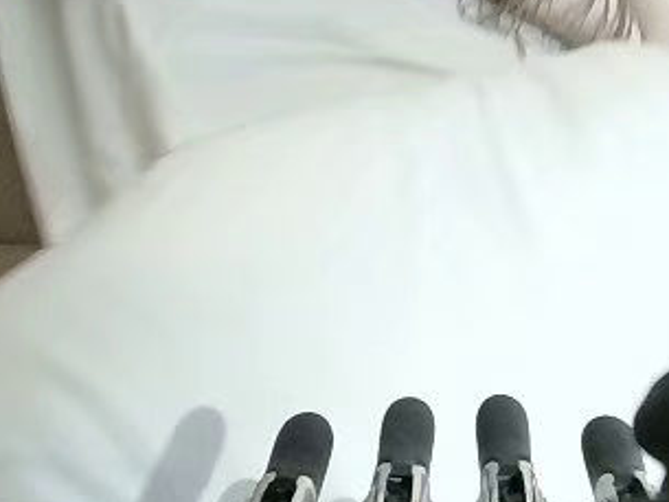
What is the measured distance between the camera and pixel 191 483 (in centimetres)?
27.0

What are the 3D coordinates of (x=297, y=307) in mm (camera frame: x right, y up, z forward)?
(-16, -27, 320)

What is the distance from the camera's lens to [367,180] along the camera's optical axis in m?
0.393

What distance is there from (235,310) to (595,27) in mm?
979

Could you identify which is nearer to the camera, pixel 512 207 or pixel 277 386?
pixel 277 386

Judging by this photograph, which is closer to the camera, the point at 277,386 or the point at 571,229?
the point at 277,386

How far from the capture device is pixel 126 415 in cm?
28.6

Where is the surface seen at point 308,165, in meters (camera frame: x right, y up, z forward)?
(-0.013, 0.049, 0.394)

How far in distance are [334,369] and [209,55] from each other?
34.0 cm

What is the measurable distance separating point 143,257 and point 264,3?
1.254 feet

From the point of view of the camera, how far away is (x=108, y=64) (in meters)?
0.568

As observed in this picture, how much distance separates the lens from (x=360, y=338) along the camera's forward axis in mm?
312

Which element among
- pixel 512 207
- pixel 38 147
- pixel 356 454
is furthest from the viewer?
pixel 38 147

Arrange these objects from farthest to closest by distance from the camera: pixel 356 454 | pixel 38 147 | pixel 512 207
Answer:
pixel 38 147
pixel 512 207
pixel 356 454

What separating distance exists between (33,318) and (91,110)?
0.949ft

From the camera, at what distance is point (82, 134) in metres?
0.569

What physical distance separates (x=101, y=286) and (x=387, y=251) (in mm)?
136

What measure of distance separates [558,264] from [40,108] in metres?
0.464

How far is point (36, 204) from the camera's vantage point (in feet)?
1.909

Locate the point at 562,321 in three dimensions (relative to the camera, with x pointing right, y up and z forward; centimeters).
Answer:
(12.6, -3.9, 35.4)

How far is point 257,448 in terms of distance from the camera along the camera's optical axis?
272 millimetres

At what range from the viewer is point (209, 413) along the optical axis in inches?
11.13
